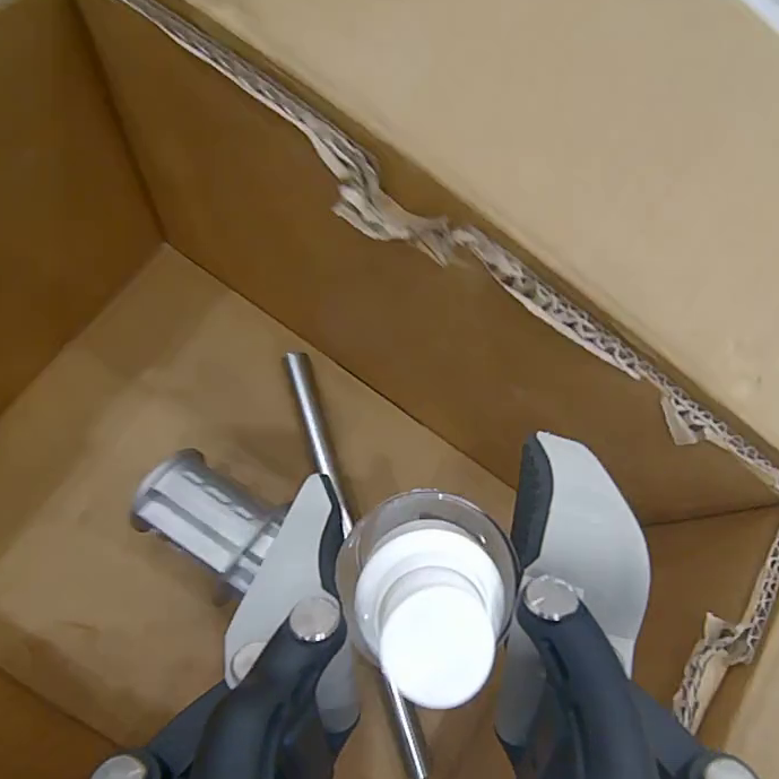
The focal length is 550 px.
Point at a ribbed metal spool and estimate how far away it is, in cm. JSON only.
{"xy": [195, 508], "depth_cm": 24.1}
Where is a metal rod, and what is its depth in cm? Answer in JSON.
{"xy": [311, 425], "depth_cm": 29.6}
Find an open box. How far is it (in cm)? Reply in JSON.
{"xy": [531, 141], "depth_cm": 17.3}
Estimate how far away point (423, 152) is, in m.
0.167
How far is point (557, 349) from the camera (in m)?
0.187
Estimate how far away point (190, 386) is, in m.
0.294
